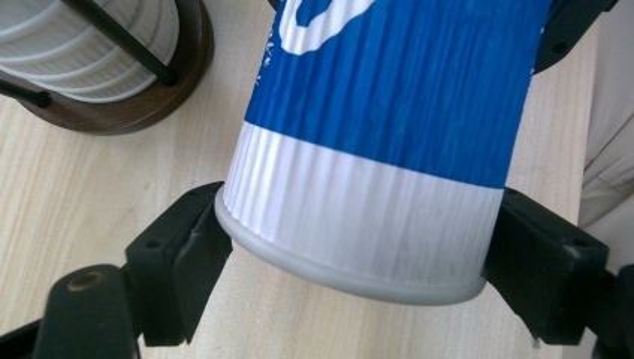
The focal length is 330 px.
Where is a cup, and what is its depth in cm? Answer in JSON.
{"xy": [359, 198], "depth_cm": 5.7}
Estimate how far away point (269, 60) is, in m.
0.064
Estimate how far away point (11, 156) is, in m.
0.170
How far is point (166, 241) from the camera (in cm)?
6.6
